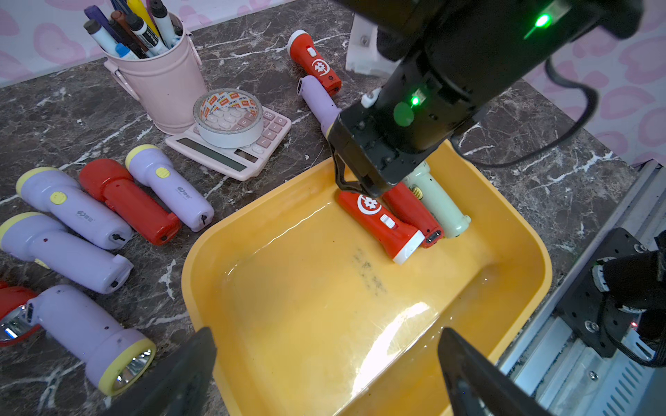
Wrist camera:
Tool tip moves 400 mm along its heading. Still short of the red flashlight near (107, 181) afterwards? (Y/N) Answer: N.
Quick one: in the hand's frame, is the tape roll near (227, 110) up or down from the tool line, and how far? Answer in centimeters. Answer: The TCP, moving up or down in the gripper frame to center on the tape roll near (227, 110), needs to go 5 cm up.
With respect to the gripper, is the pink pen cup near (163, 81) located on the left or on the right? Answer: In the photo, the pink pen cup near (163, 81) is found to the left of the gripper.
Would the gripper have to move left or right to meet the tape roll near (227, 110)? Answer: In this image, the tape roll near (227, 110) sits on the gripper's left.
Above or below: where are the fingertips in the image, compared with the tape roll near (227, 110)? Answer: The fingertips appear below the tape roll near (227, 110) in the image.
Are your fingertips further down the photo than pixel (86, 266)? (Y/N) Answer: Y.
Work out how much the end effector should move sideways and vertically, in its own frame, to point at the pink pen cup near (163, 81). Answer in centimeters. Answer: The sideways and vertical offset from the gripper's axis to the pink pen cup near (163, 81) is 20 cm left and 9 cm up.
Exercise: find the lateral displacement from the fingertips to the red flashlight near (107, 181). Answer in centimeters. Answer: The TCP must translate sideways to align with the red flashlight near (107, 181), by 26 cm left.
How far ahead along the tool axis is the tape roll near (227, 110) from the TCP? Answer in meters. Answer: Projected onto the approach axis, the distance from the fingertips to the tape roll near (227, 110) comes to 0.32 m.
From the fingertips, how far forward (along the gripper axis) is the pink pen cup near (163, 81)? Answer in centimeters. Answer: Along the tool axis, the pink pen cup near (163, 81) sits beyond the tool tip by 25 cm.
